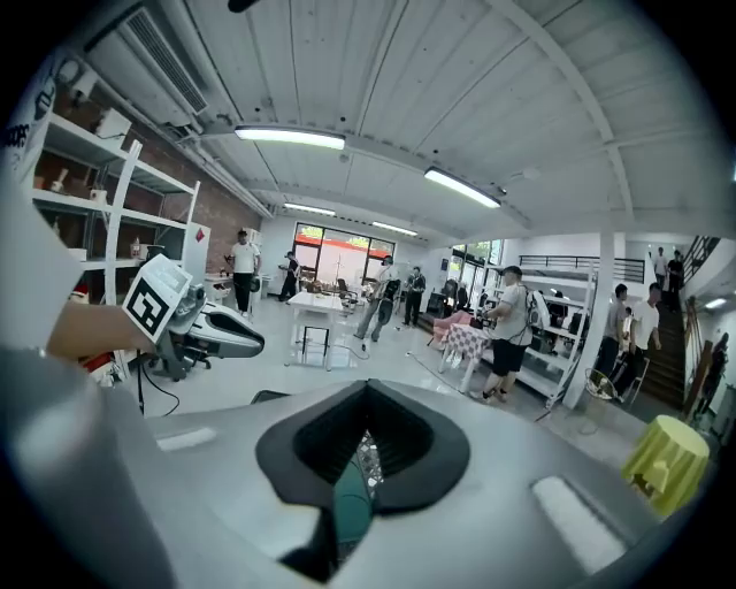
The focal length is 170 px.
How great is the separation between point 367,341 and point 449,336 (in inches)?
57.11

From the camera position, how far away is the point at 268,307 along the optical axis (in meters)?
3.847

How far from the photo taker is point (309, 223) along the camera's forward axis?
465.9cm

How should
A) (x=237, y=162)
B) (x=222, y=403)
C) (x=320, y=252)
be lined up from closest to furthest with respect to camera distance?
(x=222, y=403), (x=237, y=162), (x=320, y=252)

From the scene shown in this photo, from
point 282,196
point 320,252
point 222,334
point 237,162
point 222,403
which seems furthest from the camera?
point 320,252

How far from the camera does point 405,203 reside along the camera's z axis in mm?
3294

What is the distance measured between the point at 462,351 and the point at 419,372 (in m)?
0.687

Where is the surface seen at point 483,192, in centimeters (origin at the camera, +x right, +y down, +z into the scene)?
(143.3, -127.2, 177.4)

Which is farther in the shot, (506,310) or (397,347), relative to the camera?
(397,347)

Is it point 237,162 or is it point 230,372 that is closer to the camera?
point 230,372

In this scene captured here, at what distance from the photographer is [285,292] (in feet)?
15.098

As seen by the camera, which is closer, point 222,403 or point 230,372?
point 222,403

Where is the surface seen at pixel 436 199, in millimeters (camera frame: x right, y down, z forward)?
(1232, -1737, 2858)

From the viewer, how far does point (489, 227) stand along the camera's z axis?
10.714 ft

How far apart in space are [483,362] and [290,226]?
19.197 feet

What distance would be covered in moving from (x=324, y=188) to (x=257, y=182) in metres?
1.532

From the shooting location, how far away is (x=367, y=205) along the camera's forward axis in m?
3.543

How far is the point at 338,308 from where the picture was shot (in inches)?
75.46

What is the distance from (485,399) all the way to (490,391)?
12.8 centimetres

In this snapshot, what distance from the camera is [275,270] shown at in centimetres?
475.2

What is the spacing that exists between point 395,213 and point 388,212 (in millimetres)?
164

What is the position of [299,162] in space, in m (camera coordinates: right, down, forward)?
(-1.144, -2.154, 2.347)

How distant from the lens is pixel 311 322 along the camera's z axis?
1971 millimetres
